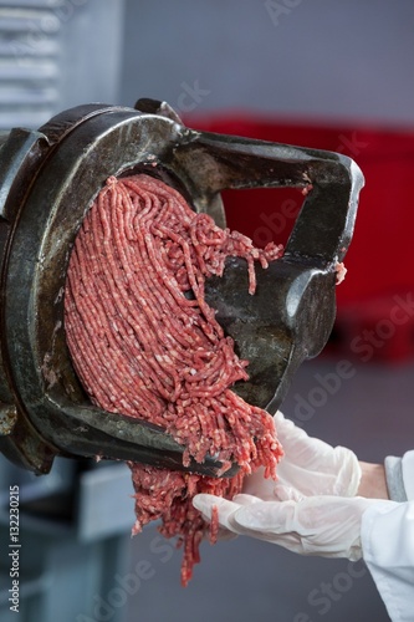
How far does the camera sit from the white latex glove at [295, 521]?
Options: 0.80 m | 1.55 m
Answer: 1.55 m
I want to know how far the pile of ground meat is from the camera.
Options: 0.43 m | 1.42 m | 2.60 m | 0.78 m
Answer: 1.42 m
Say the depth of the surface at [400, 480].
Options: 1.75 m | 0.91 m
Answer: 1.75 m
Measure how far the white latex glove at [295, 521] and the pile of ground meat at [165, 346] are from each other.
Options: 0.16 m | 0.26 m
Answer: 0.26 m
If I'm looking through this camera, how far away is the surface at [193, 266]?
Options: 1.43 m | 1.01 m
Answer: 1.43 m
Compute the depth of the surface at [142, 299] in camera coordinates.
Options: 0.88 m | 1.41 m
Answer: 1.41 m
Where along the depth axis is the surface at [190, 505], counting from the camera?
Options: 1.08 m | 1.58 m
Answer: 1.58 m
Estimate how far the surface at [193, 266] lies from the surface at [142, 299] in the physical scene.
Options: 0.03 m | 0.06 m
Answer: 0.06 m
